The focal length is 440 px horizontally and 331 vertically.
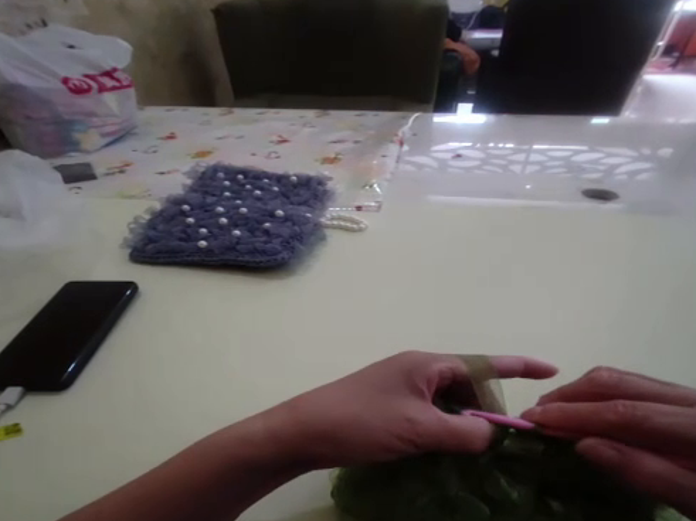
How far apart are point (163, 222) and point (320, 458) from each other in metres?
0.454

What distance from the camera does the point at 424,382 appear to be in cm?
20.9

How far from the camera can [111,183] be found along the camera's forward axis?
779 millimetres

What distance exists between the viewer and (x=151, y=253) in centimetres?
52.2

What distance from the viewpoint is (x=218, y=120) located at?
1.182 meters

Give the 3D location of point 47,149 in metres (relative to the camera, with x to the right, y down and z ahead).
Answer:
(-0.571, -0.272, 0.896)

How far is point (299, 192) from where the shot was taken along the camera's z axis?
0.641m

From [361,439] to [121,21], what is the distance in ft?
4.891

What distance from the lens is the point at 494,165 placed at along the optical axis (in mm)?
5376

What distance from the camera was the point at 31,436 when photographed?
0.315 meters

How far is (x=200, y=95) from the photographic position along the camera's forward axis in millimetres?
1729

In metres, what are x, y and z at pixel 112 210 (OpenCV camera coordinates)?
(-0.345, -0.093, 0.675)

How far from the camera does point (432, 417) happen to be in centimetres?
19.4

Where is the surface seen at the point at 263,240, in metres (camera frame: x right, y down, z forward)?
(-0.094, -0.027, 0.505)
